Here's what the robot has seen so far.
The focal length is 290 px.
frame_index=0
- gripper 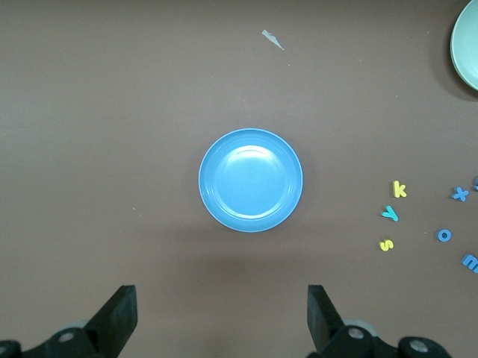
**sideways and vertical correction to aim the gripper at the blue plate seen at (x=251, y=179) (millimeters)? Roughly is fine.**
right: 29 / up: 31

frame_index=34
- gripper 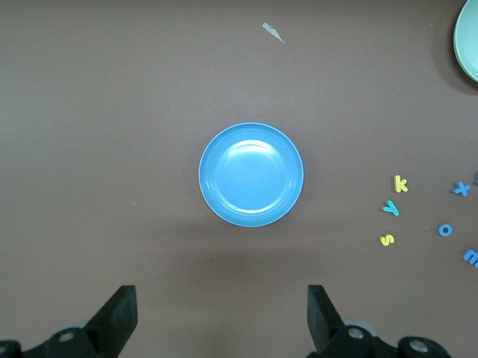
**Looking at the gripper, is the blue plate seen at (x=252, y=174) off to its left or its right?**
right

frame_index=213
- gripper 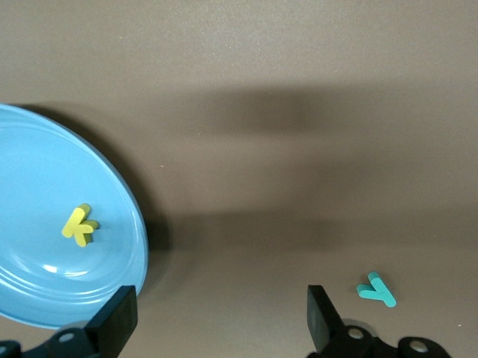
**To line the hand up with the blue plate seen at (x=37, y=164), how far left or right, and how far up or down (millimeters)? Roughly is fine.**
left: 146 / up: 71

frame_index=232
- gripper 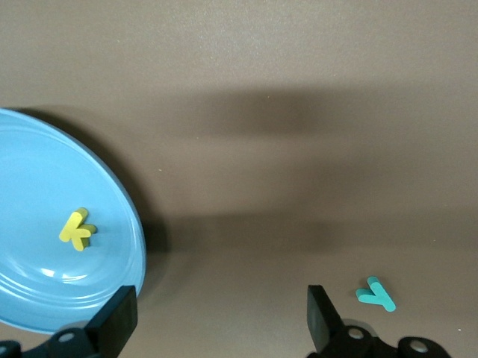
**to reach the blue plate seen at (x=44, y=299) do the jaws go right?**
No

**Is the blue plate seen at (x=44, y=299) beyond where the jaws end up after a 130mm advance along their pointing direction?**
No

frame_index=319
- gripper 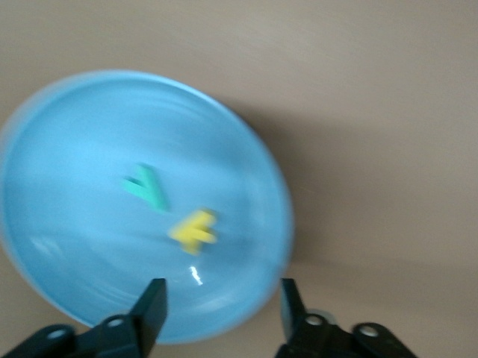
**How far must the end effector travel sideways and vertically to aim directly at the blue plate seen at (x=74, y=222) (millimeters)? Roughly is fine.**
left: 114 / up: 27

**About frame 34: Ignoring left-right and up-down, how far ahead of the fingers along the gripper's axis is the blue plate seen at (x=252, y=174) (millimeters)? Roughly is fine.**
405

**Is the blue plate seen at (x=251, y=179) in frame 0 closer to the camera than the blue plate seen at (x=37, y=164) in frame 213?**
No

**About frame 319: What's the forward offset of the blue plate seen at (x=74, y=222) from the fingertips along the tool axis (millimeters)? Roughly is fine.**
51

